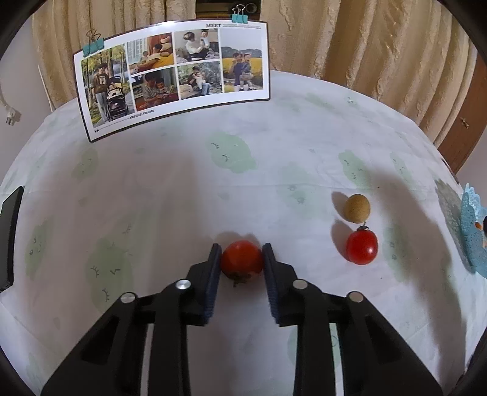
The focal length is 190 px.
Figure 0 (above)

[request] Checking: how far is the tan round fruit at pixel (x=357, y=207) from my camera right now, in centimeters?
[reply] 14.0 cm
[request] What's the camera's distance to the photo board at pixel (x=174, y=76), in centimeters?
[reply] 20.2 cm
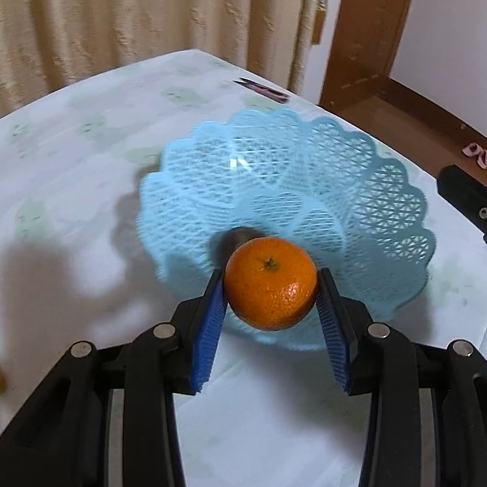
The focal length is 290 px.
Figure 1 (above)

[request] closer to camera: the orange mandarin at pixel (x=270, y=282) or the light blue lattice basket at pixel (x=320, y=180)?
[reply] the orange mandarin
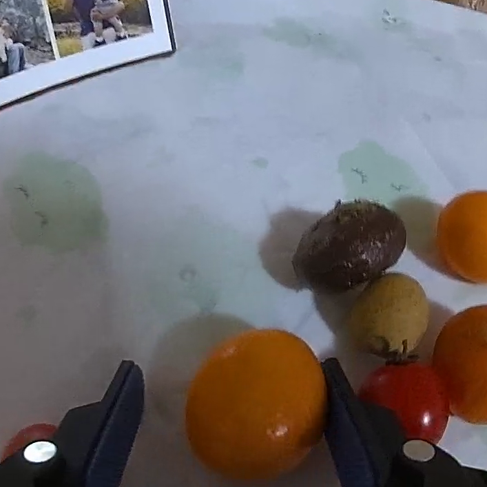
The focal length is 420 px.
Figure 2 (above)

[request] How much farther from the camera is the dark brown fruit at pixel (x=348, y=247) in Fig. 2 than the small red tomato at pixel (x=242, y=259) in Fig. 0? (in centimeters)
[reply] 2.1 cm
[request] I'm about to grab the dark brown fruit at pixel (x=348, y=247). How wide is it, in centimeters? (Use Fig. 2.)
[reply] 2.7 cm
